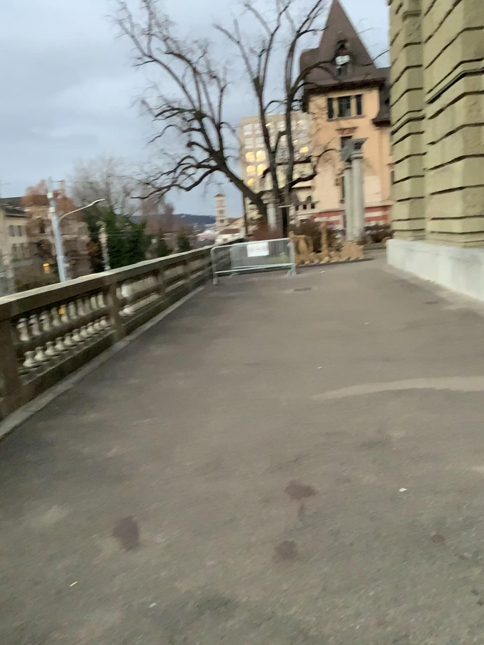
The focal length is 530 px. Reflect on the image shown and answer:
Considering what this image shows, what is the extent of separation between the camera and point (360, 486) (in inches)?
117

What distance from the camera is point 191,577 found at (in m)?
2.38

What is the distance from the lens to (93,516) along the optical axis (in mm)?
3035

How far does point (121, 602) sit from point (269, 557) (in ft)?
2.22

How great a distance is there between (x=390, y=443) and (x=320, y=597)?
1526 mm

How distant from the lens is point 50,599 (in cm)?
237

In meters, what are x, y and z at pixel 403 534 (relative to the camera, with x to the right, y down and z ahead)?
(0.76, 1.02, 2.48)

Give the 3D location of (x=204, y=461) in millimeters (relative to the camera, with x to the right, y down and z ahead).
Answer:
(-247, 980, 3584)

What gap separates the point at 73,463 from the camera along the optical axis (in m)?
3.84

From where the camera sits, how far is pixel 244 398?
4.78 m

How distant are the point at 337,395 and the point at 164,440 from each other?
1.52 metres

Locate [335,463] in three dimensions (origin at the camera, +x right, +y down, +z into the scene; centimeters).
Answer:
(58, 92, 329)

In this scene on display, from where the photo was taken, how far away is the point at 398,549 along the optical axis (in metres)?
2.38

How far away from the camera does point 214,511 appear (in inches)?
114

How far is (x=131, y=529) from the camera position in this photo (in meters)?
2.84

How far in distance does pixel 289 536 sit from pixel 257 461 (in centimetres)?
91
